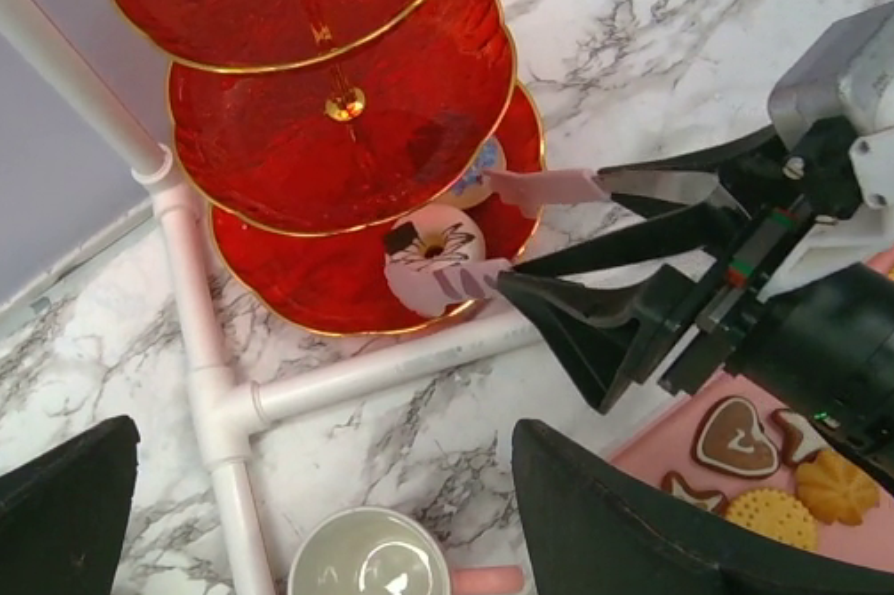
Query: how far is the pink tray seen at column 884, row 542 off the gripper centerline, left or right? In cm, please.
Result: Around 30.6 centimeters to the right.
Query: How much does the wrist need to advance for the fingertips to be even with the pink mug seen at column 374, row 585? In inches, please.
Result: I'd say 3.4 inches.
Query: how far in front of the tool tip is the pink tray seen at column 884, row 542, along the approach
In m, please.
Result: 0.083 meters or so.
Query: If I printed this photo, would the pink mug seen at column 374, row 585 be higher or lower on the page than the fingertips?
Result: In the photo, the pink mug seen at column 374, row 585 appears lower than the fingertips.
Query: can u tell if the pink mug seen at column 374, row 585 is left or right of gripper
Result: Right, as far as I can tell.
